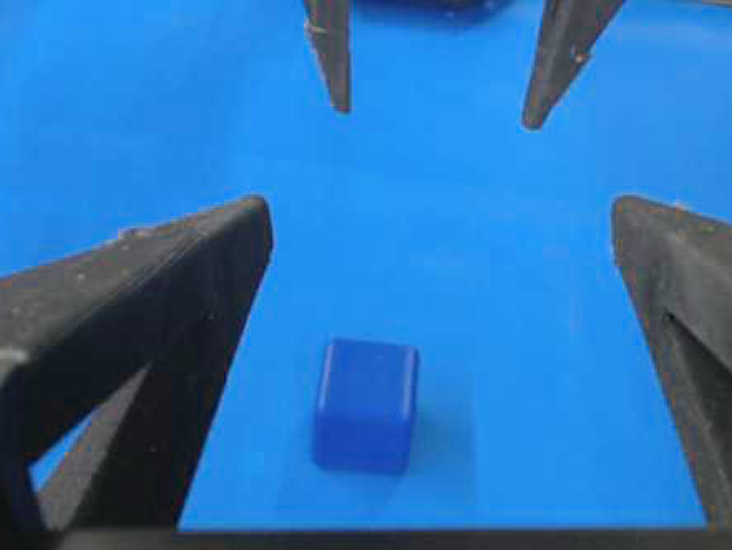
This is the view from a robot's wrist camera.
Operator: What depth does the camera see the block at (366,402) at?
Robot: 42.7 cm.
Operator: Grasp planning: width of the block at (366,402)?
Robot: 3.9 cm.
